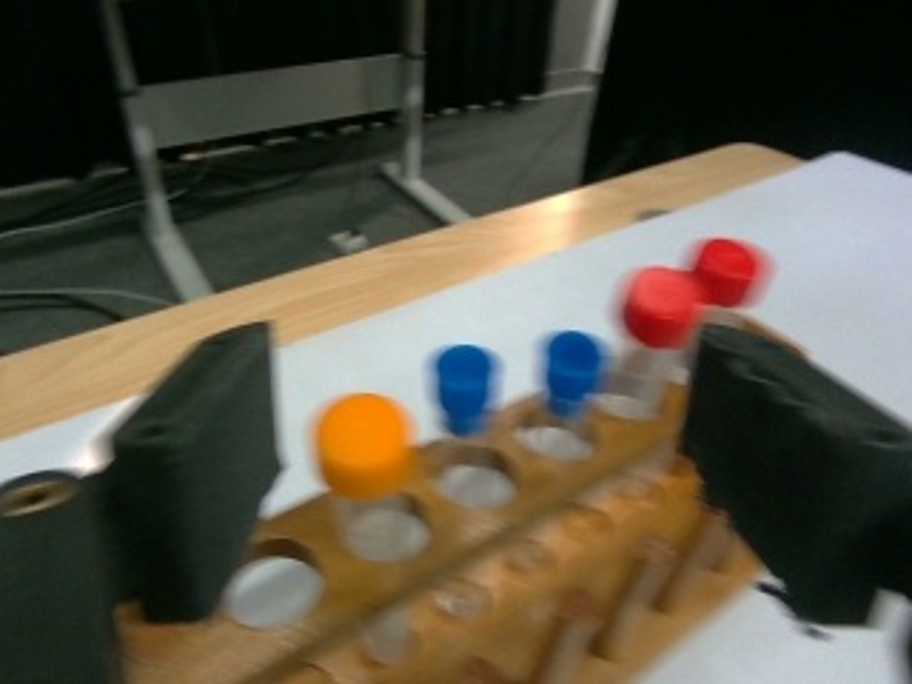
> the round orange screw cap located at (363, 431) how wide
0.02m
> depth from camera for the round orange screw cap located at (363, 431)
0.13m
